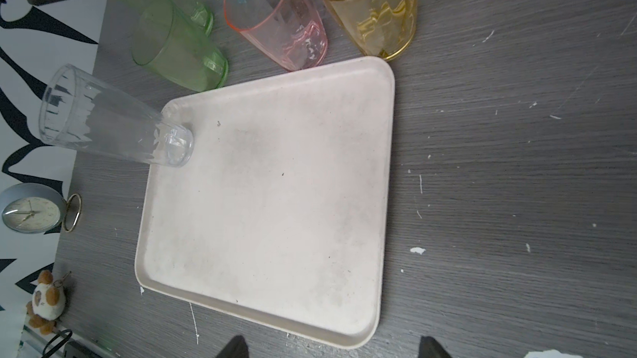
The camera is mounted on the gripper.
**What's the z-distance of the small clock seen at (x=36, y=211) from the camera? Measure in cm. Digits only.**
46.9

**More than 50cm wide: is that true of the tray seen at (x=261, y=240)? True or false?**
false

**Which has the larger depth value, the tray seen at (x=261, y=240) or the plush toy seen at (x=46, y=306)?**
plush toy

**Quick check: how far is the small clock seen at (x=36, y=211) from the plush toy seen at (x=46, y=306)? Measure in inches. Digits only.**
6.3

